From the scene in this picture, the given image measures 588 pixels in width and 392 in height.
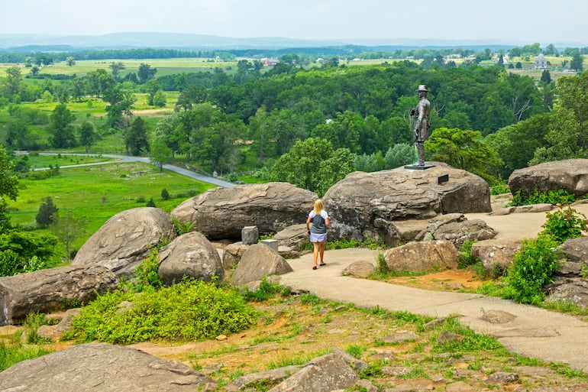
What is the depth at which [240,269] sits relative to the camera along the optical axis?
1812 centimetres

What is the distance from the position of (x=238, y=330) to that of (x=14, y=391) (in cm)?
521

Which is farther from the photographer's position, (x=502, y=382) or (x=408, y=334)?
(x=408, y=334)

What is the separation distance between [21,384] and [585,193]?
67.7 feet

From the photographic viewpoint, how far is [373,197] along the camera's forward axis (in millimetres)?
21969

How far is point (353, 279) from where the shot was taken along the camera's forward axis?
16266mm

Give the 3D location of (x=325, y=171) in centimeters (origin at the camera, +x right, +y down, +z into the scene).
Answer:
(321, -248, 6712)

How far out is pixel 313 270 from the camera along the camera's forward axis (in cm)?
1800

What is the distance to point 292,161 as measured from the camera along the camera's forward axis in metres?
69.9

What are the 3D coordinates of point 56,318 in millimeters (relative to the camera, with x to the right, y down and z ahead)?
(-5644, 2908, 15758)

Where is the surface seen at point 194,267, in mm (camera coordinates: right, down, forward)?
(-2524, 1799, 16766)

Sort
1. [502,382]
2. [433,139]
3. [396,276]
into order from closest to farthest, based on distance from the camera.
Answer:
[502,382]
[396,276]
[433,139]

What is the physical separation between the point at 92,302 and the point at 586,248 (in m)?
11.1

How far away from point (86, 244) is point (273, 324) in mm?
9970

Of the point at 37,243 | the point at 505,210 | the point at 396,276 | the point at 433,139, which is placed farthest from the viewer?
the point at 433,139

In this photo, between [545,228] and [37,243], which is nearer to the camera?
[545,228]

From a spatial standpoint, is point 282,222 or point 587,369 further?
point 282,222

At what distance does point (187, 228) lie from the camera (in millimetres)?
23453

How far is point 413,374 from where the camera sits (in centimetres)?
925

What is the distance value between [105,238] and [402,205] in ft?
31.6

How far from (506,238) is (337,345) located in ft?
24.3

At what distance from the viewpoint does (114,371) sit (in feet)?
30.8

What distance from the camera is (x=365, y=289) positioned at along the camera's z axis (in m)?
14.9
